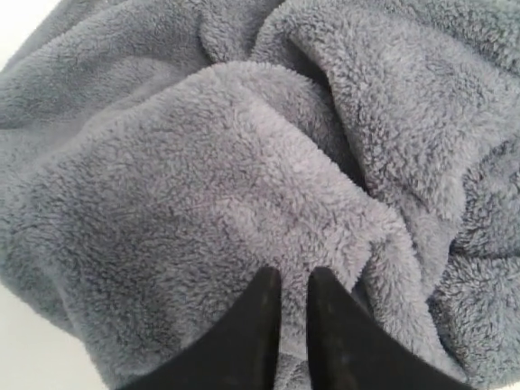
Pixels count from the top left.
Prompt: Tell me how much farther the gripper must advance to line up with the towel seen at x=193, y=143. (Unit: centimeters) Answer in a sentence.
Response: For the fingertips to be even with the towel seen at x=193, y=143, the arm must advance 5.8 cm.

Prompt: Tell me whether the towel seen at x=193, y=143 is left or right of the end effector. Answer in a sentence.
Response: The side of the gripper that the towel seen at x=193, y=143 is on is the left.

